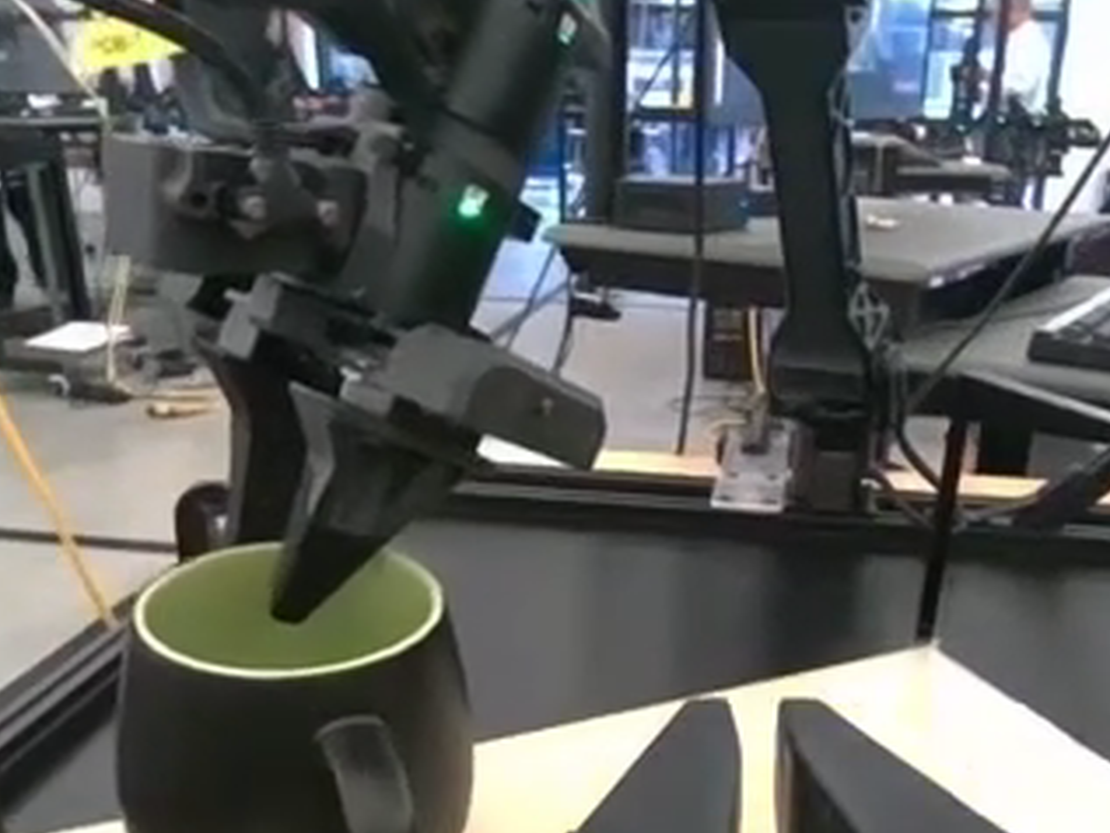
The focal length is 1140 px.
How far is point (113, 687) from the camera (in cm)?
59.0
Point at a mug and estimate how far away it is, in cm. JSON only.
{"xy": [288, 722], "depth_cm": 28.4}
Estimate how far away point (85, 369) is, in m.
4.211
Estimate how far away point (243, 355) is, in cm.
34.7
